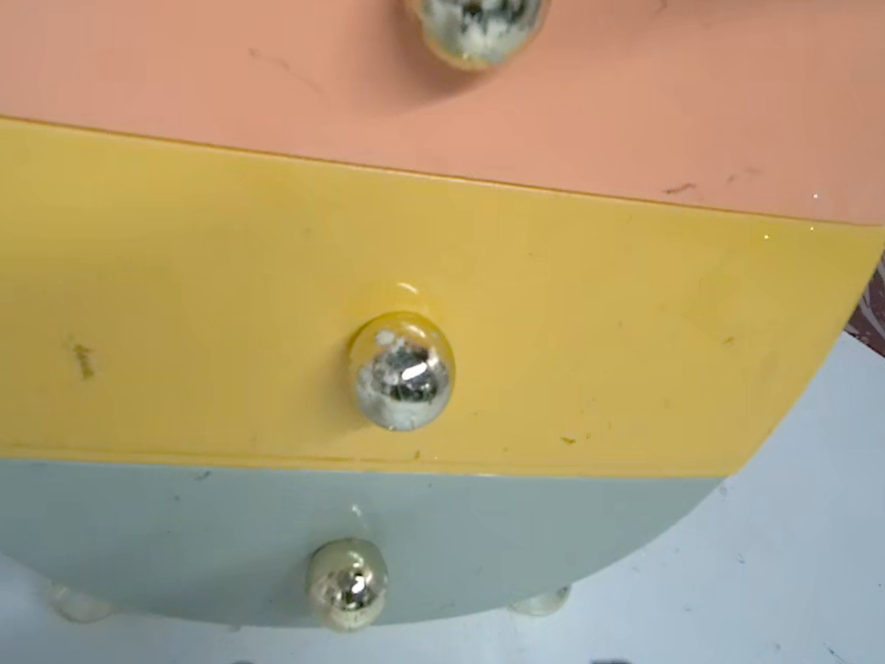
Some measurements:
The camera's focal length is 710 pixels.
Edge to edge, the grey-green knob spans 2 centimeters.
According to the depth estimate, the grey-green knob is 17 centimeters from the camera.
